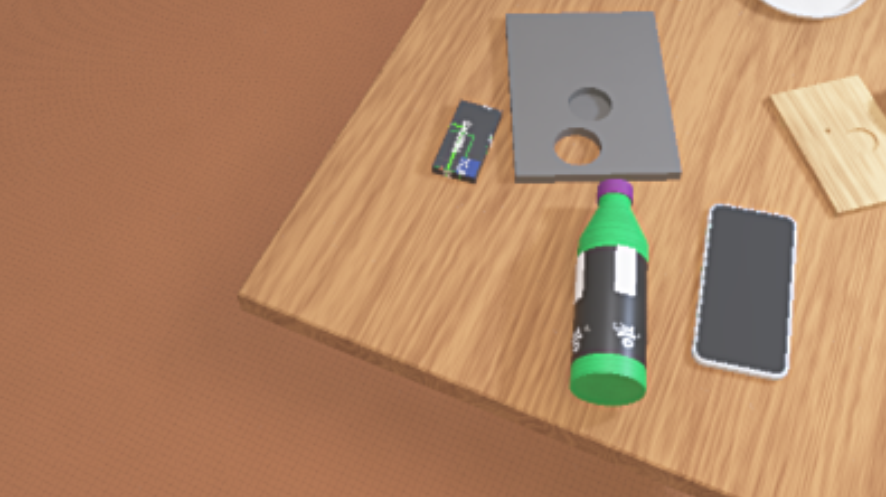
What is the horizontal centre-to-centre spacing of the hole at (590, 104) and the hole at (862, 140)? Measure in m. 0.239
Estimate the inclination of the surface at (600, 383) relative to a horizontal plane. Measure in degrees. 89
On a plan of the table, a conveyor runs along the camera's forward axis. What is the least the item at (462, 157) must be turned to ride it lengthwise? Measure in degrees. 21
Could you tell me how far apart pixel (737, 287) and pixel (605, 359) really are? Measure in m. 0.152
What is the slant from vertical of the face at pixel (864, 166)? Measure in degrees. 90
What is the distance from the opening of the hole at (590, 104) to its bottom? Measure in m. 0.010
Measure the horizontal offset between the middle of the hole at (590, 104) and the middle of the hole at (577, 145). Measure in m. 0.049
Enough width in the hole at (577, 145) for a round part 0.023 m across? yes
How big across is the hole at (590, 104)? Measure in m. 0.039
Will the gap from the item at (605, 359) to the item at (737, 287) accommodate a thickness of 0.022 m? yes
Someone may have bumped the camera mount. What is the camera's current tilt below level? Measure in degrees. 58
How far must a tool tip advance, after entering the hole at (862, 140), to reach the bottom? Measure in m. 0.003
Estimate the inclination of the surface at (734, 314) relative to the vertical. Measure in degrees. 90
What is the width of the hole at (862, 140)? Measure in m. 0.028
